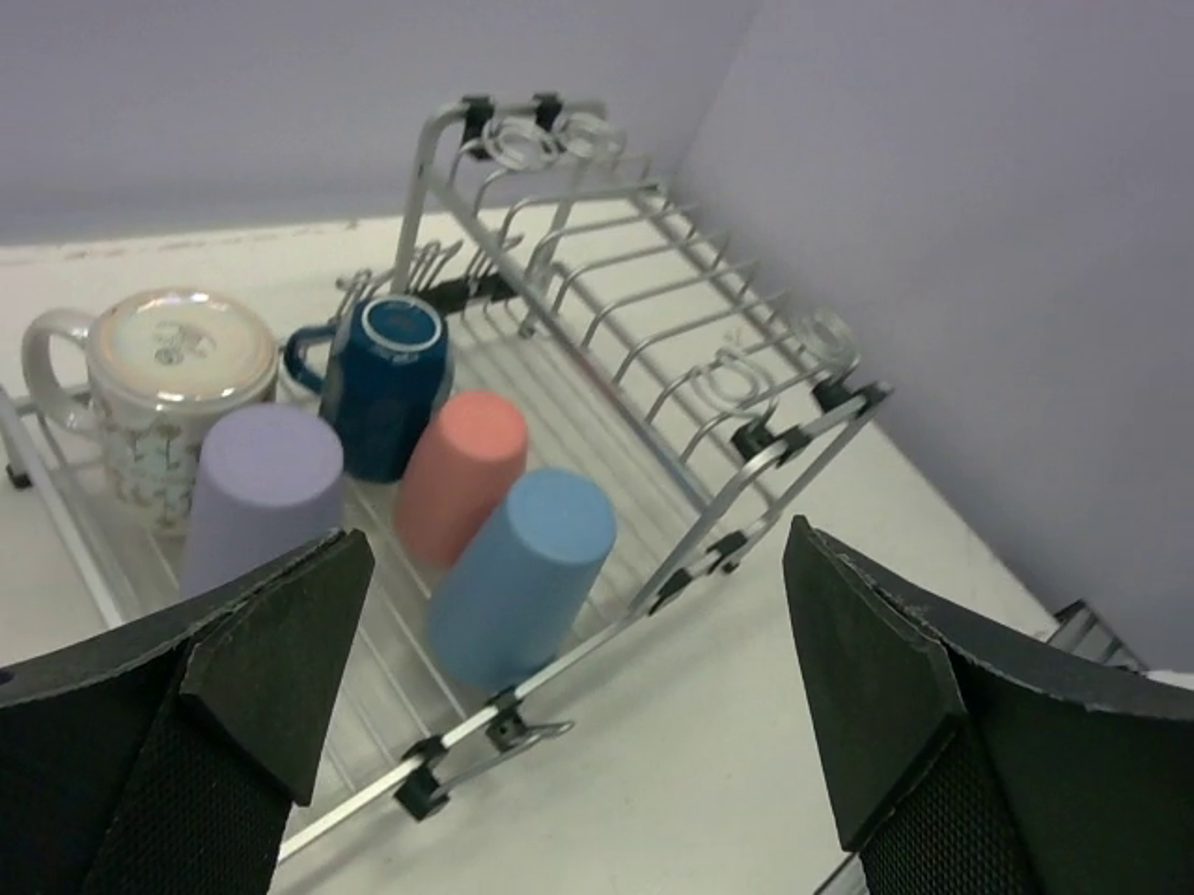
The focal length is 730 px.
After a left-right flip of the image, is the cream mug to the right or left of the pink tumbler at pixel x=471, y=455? right
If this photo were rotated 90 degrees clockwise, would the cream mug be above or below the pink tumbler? above
